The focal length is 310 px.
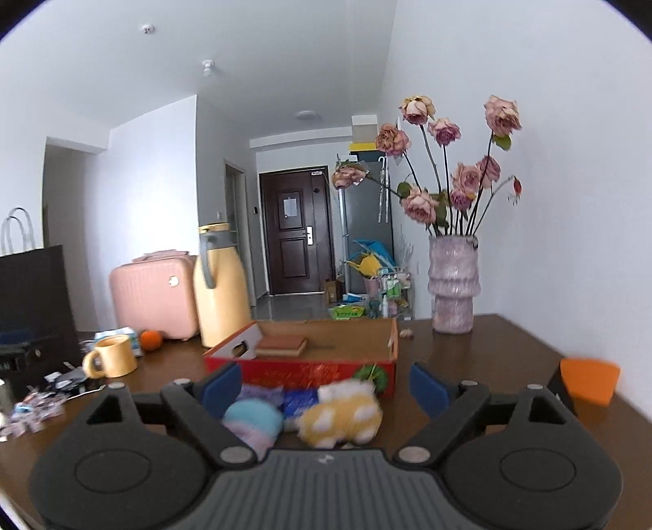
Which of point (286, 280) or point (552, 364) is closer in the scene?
point (552, 364)

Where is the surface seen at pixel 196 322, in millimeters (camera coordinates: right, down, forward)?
(-362, 82, 790)

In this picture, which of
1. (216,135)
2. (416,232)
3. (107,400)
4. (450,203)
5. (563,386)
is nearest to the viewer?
(107,400)

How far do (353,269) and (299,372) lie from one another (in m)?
2.910

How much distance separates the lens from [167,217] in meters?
2.836

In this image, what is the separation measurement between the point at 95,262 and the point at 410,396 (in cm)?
398.7

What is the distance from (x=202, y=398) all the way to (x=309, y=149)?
5145 mm

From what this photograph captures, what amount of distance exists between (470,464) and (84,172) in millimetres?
4476

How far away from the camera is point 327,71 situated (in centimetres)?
245.5

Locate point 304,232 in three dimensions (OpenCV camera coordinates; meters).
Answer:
(-0.375, -0.985, 4.959)

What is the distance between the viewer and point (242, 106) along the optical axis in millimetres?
3092

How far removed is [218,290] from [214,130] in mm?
3306

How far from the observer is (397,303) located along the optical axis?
7.610 feet

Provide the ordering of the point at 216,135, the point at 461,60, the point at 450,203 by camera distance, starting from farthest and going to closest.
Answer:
the point at 216,135 > the point at 461,60 > the point at 450,203

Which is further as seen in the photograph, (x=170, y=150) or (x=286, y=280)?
(x=286, y=280)

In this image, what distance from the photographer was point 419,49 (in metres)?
1.181

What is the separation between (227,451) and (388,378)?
16.38 inches

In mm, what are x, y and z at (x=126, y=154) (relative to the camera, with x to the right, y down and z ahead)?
(-2351, -1618, 2720)

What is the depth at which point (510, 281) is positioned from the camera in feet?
2.469

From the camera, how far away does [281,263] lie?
5.081 metres

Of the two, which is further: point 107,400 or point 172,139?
point 172,139

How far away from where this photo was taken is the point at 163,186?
277.2 centimetres

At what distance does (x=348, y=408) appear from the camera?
35.0 cm
